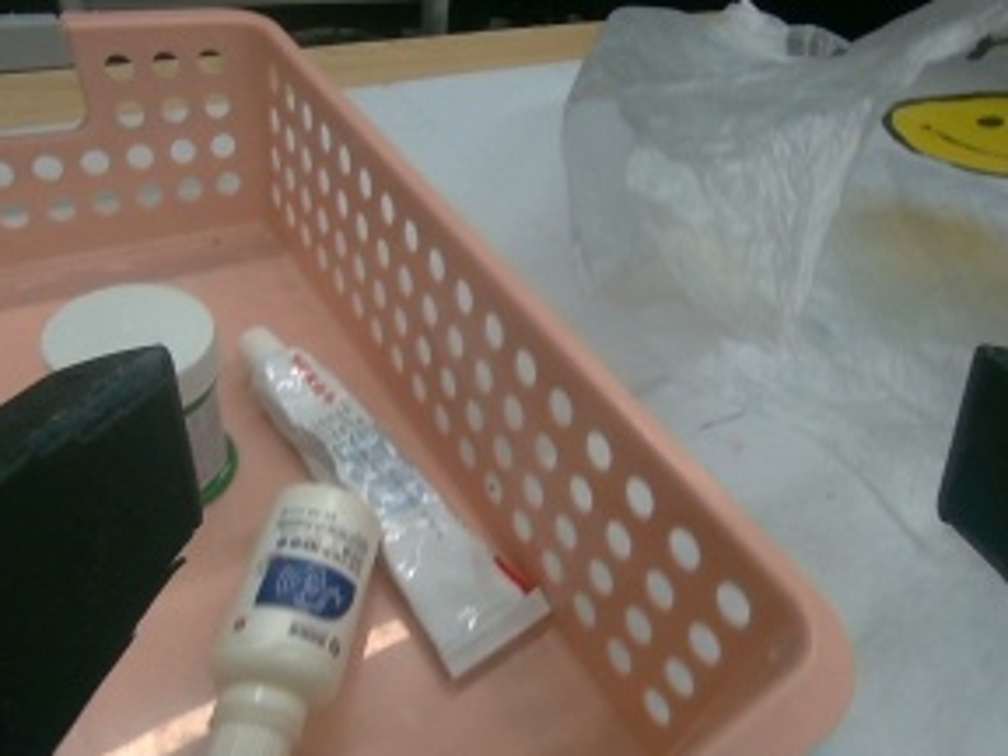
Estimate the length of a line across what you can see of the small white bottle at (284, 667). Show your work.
True span ~ 2.8 cm
Endpoints: (218, 640), (335, 688)
Apparent span = sqrt((335 - 218)**2 + (688 - 640)**2) = 126 px
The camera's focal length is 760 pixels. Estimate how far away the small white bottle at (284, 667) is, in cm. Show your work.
Depth = focal length * true span / apparent span = 760 * 2.8 / 126 = 16.9 cm
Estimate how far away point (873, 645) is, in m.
0.231
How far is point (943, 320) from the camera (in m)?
0.356
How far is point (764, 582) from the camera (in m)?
0.143
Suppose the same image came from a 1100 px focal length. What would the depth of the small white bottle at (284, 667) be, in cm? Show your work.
Depth = focal length * true span / apparent span = 1100 * 2.8 / 126 = 24.4 cm
